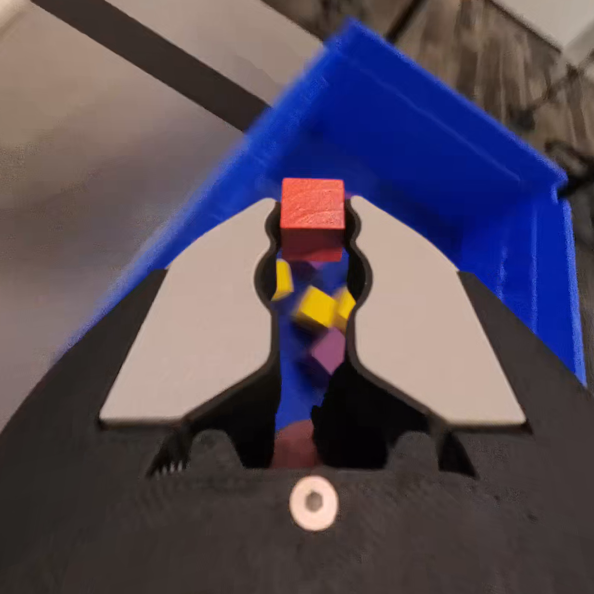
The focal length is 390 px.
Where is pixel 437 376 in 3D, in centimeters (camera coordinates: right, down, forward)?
(2.5, 1.3, 7.2)

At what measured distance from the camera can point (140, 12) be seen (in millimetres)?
312

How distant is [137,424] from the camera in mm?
68

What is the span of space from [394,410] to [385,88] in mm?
286

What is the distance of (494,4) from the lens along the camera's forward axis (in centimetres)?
338.9

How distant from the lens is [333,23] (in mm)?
2155

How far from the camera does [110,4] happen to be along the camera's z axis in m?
0.302

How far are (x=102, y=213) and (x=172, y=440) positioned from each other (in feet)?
0.713

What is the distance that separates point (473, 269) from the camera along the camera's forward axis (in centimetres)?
32.9

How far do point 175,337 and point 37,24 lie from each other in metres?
0.330

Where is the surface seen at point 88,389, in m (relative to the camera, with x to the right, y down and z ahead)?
(-0.035, 0.014, 0.072)

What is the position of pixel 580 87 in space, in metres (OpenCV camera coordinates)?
(2.784, -2.068, 3.431)

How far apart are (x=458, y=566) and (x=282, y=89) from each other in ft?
1.240

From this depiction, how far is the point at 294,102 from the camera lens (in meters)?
0.216

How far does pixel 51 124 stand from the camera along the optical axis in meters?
0.249

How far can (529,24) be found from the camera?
3.382m
